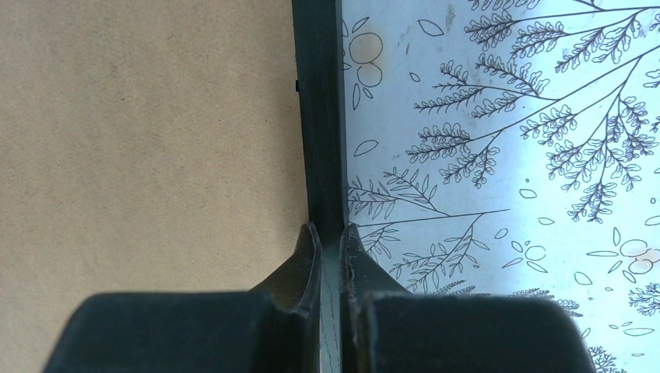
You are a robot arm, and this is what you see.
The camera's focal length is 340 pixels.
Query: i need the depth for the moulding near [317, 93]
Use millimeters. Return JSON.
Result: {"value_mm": 129}
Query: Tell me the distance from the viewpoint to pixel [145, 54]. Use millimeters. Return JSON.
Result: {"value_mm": 142}
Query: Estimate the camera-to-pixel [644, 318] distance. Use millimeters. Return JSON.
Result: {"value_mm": 149}
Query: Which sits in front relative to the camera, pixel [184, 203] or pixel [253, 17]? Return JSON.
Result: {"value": "pixel [253, 17]"}
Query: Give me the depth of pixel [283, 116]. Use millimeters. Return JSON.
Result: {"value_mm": 142}
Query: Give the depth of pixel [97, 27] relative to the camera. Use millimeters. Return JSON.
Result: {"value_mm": 142}
